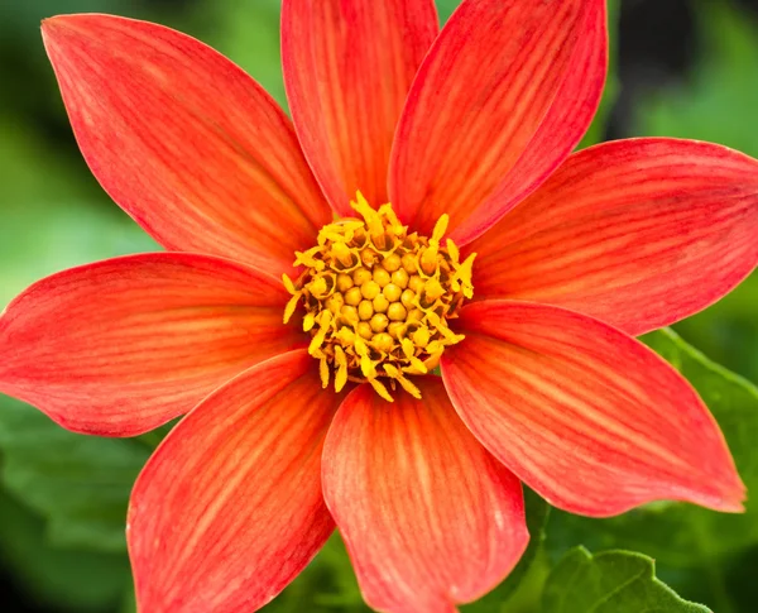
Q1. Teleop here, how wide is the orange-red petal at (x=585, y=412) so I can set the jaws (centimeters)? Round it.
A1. Approximately 2 cm

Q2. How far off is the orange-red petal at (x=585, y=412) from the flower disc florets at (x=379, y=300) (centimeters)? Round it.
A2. Approximately 3 cm

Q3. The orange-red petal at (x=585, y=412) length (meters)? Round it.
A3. Approximately 0.03 m

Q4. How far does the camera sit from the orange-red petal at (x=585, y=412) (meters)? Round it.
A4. Approximately 0.16 m

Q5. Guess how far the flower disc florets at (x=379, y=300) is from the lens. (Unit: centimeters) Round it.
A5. Approximately 17 cm

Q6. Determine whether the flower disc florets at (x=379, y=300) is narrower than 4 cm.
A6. Yes

